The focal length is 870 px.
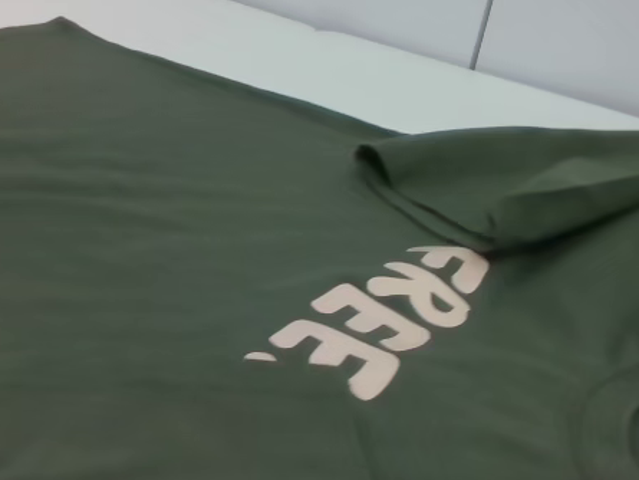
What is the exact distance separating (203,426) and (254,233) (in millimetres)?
177

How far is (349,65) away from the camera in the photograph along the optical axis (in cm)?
89.4

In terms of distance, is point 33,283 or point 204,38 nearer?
point 33,283

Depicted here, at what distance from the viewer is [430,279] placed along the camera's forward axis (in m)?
0.472

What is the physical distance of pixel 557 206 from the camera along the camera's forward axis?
0.520 meters

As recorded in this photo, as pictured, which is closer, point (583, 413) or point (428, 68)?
point (583, 413)

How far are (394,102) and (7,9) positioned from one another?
1.302 feet

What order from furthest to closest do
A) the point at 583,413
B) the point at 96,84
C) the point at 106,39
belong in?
the point at 106,39
the point at 96,84
the point at 583,413

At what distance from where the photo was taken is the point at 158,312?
1.297 ft

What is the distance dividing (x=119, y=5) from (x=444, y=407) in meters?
0.731

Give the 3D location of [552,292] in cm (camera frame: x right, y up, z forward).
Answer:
(12.3, -2.8, 47.7)

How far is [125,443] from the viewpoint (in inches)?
12.20

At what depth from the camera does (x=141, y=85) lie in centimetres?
70.7

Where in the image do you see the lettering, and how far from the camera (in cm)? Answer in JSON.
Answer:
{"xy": [382, 321], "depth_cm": 42.2}

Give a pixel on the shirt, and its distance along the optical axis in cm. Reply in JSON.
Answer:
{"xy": [104, 301], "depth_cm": 39.6}

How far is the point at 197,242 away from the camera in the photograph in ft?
1.526

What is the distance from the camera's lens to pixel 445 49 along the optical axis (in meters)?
0.984

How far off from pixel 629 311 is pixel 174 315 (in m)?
0.236

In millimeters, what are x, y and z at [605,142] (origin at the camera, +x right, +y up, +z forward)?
(198, 68, 625)
